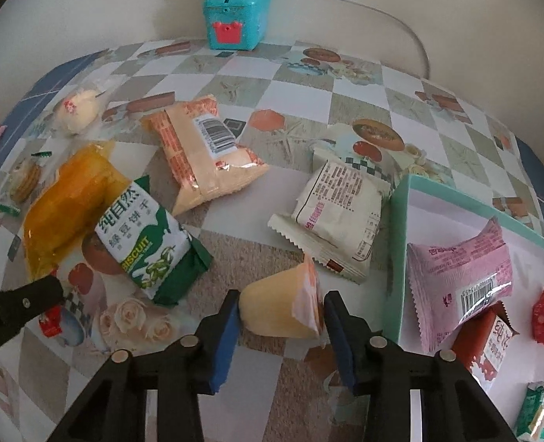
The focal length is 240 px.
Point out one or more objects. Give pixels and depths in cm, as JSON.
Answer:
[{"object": "peach jelly cup", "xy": [277, 309], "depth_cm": 9.5}, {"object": "teal tray", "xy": [400, 239], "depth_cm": 12.6}, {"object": "white packet", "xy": [339, 211], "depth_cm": 13.7}]

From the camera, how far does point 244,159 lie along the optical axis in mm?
142

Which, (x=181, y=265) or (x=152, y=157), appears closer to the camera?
(x=181, y=265)

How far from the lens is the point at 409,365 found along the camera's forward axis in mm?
62

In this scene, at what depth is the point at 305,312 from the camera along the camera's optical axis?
90 mm

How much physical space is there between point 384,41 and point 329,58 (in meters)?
0.11

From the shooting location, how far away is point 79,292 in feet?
0.40

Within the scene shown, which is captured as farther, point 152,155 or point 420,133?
point 420,133

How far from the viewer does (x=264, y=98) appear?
0.704 ft

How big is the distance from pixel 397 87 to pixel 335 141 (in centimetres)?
17.5

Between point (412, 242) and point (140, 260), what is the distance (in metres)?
0.17

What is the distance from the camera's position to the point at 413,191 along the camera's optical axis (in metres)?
0.15

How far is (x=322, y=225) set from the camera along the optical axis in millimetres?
131

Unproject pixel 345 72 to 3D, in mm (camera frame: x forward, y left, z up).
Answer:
(258, -92, 193)

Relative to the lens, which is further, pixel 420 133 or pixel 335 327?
pixel 420 133

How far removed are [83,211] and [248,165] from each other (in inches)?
4.54

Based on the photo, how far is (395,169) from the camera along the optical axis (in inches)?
7.13

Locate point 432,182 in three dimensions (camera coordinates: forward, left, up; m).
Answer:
(0.140, -0.112, 0.028)
